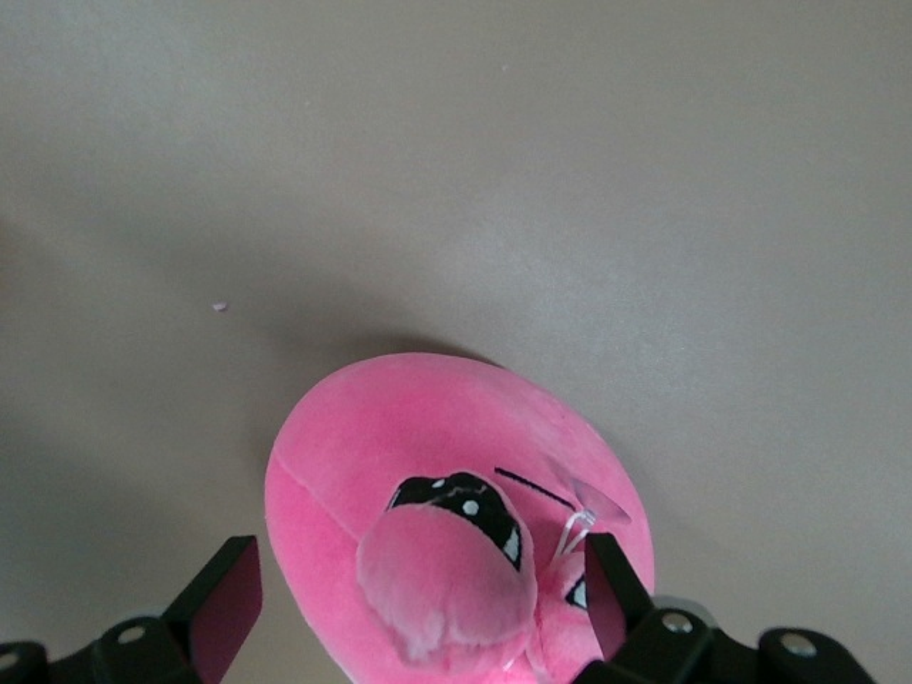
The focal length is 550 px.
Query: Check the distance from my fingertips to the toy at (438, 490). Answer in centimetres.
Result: 2.2 centimetres
